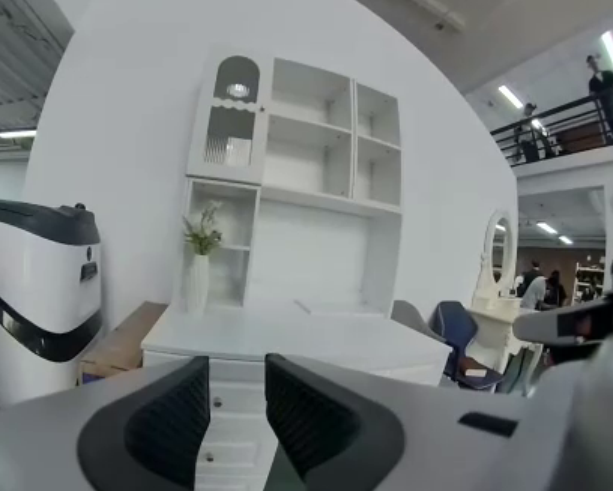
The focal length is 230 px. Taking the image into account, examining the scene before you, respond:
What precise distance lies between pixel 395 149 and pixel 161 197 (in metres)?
1.180

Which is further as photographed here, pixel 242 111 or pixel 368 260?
pixel 368 260

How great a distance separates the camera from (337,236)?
49.90 inches

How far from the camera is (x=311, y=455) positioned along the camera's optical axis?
74 millimetres

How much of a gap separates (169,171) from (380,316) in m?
1.253

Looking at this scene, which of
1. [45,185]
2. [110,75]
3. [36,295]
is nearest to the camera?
[36,295]

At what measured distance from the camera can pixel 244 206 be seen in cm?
106.7

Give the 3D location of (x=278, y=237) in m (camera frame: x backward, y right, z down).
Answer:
(-1.143, -0.137, -0.038)

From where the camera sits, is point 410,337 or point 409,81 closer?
point 410,337

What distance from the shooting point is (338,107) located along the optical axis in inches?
44.61

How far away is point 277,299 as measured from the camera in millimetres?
1128

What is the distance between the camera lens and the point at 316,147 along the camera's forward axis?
1.180 meters

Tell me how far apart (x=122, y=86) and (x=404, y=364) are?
178.2 cm

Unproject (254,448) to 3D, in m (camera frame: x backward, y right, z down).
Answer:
(-0.515, -0.109, 0.589)

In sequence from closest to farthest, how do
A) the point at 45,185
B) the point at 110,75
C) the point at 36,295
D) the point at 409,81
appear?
1. the point at 36,295
2. the point at 45,185
3. the point at 110,75
4. the point at 409,81

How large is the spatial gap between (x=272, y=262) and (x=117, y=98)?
1.234m

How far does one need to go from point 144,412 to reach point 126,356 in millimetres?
588

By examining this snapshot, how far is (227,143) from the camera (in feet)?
2.628

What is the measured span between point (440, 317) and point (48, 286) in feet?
6.659

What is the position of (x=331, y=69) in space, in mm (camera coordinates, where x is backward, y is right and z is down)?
(-1003, 170, -862)

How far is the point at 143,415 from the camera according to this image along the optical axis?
49 millimetres

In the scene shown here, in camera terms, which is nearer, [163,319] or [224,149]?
[163,319]

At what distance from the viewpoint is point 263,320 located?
775mm
